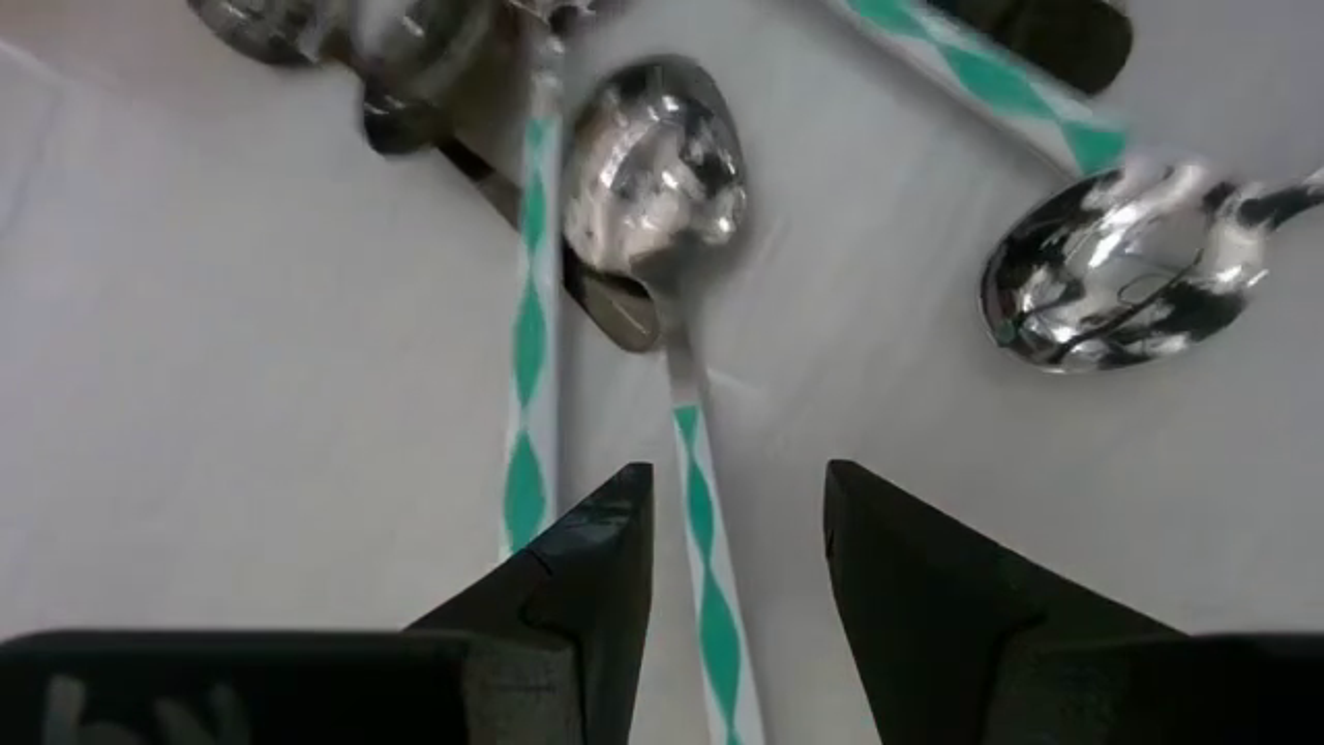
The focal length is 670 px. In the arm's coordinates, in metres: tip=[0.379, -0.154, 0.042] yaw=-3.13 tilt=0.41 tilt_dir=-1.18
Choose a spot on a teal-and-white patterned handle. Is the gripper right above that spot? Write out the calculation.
Teal-and-white patterned handle: pixel (704, 559)
Spot straight below the gripper: (746, 463)
Error right in the image ~ -0.011 m
Error up in the image ~ -0.025 m
Image right, in the arm's axes = (cos(yaw), sin(yaw)) = (cos(-3.13), sin(-3.13)) = (-1.000, -0.012)
Image up, in the arm's axes = (-sin(yaw), cos(yaw)) = (0.012, -1.000)
Move = error right * image right + error up * image up = -0.011 * (-1.000, -0.012) + (-0.025) * (0.012, -1.000) = (0.011, 0.025) m
Target = tip + move = (0.379, -0.154) + (0.011, 0.025) = (0.390, -0.129) m
Length of the move = sqrt(0.011**2 + 0.025**2) = 0.027 m
Lined up (within 0.02 m)? 0.027 >= 0.02, so no
